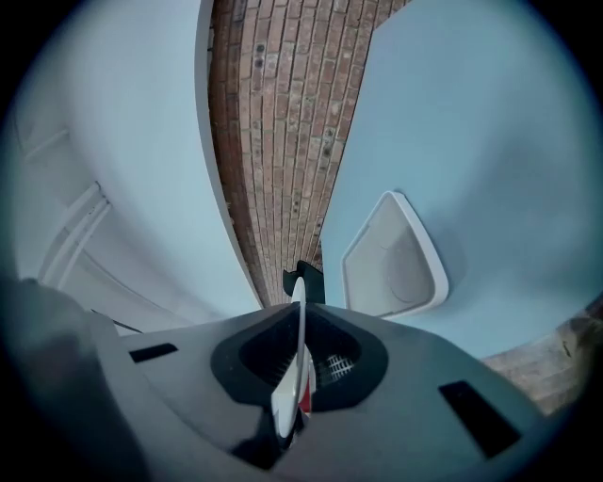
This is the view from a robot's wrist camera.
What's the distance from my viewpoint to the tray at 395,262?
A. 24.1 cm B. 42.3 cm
A. 24.1 cm
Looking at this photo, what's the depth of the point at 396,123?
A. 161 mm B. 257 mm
B. 257 mm
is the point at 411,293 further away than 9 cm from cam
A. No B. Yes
B. Yes
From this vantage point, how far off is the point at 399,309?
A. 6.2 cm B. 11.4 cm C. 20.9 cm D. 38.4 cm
C. 20.9 cm
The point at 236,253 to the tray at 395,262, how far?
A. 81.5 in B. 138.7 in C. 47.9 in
C. 47.9 in
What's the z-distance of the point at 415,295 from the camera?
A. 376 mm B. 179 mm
B. 179 mm
